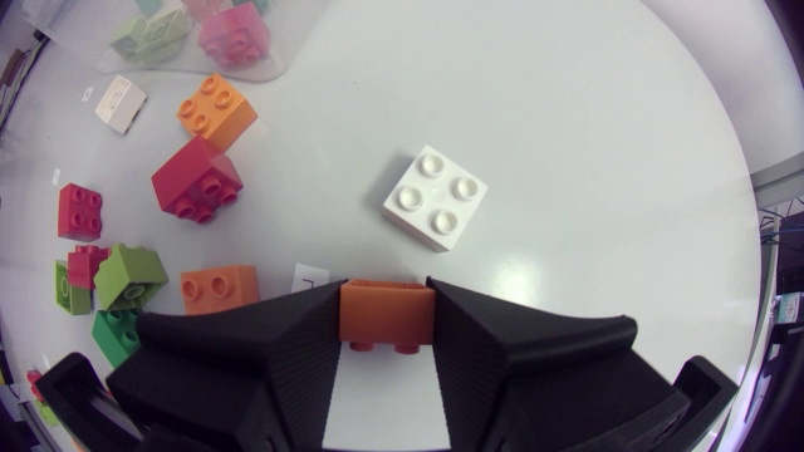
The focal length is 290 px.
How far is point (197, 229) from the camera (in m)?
0.120
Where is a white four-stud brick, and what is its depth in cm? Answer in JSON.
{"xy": [436, 197], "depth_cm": 11.0}
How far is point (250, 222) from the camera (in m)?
0.122
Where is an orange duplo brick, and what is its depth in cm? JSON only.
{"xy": [387, 315], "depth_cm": 8.5}
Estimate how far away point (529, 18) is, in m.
0.160
